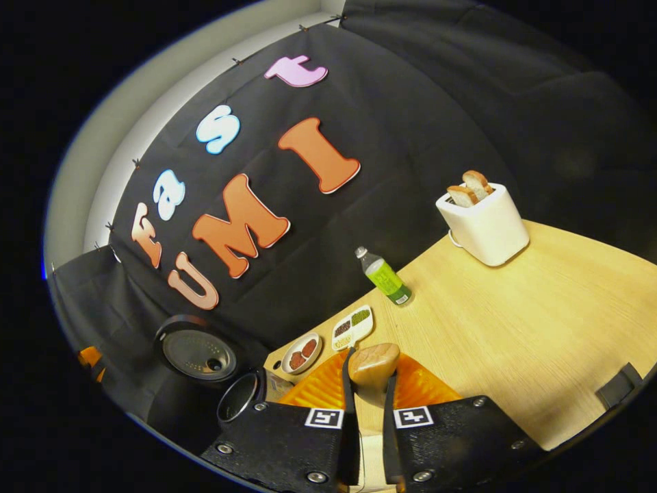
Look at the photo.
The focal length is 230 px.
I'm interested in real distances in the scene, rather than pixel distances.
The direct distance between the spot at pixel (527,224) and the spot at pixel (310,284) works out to 744mm.
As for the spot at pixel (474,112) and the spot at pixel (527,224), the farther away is the spot at pixel (474,112).
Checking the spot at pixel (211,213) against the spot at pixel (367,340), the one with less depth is the spot at pixel (367,340).
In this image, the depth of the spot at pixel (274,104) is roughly 612mm.
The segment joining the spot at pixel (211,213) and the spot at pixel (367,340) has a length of 751mm.
